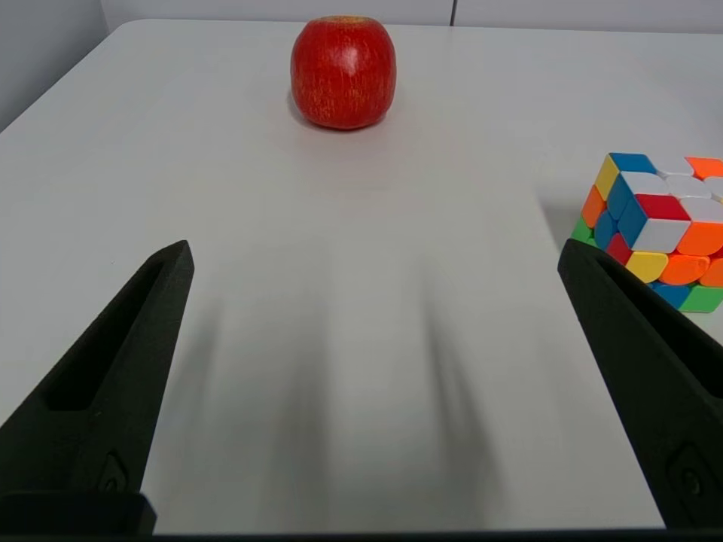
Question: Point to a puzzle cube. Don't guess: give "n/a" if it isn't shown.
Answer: column 678, row 229

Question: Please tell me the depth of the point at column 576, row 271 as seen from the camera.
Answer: 11.7cm

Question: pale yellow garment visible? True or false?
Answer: False

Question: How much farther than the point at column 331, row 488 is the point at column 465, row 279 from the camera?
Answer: 8.3cm

